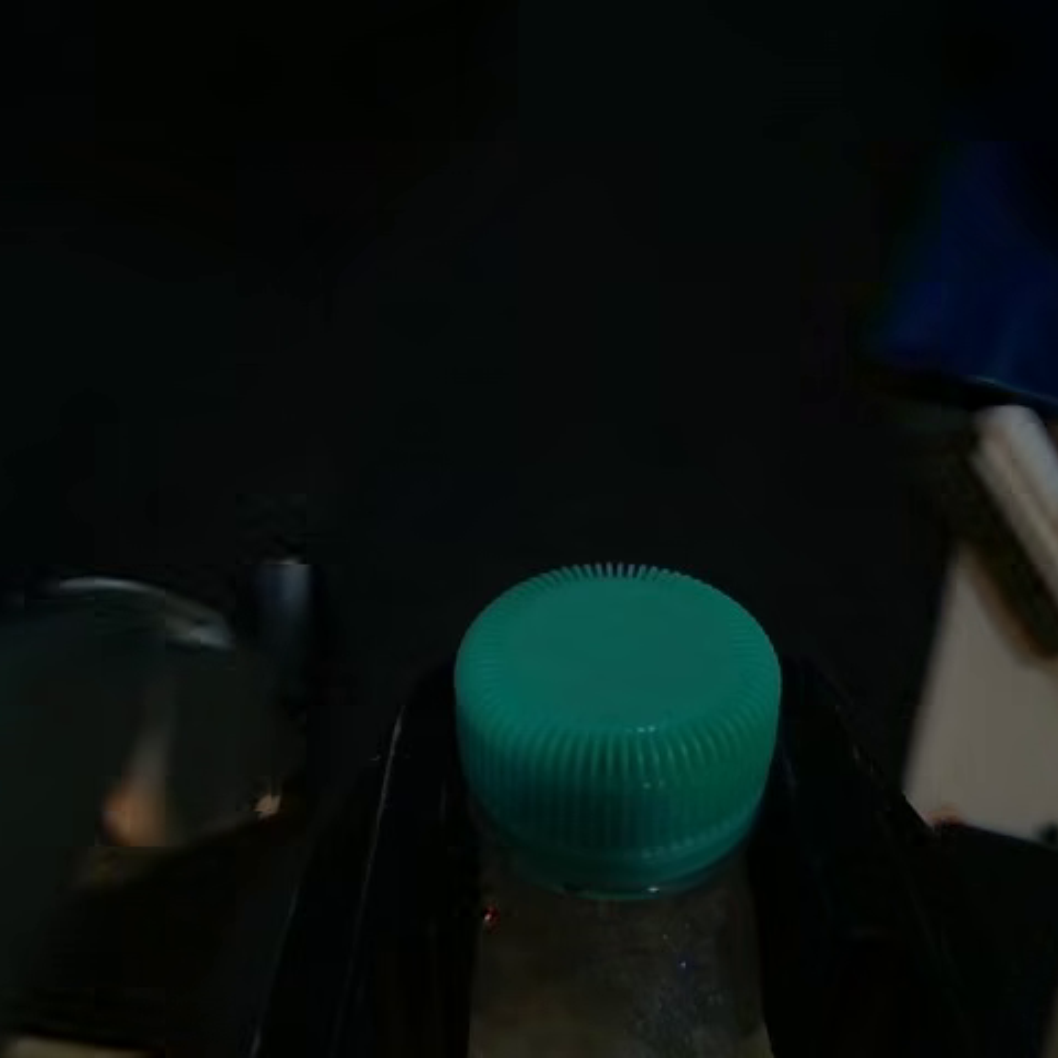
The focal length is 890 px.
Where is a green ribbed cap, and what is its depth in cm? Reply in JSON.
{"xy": [618, 688], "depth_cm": 6.8}
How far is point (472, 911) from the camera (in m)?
0.07
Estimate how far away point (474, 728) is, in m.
0.07
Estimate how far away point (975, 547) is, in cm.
60.0
